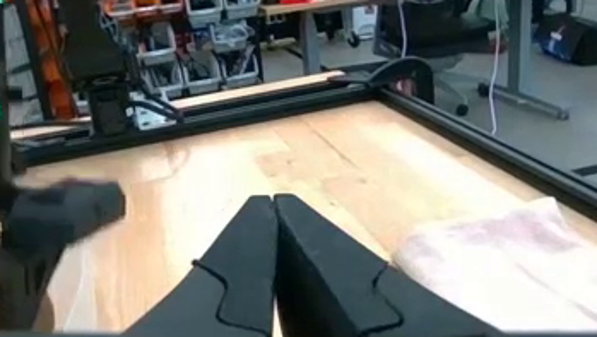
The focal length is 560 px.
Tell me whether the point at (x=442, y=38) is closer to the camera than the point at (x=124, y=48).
No.
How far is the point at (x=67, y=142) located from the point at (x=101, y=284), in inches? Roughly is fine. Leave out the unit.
12
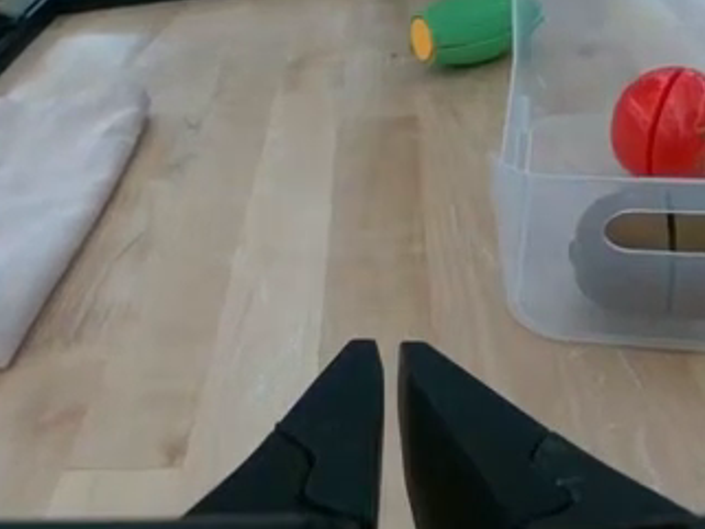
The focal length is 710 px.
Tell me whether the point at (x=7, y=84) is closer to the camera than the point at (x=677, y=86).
No.
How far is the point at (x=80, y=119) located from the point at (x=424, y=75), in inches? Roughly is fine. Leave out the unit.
9
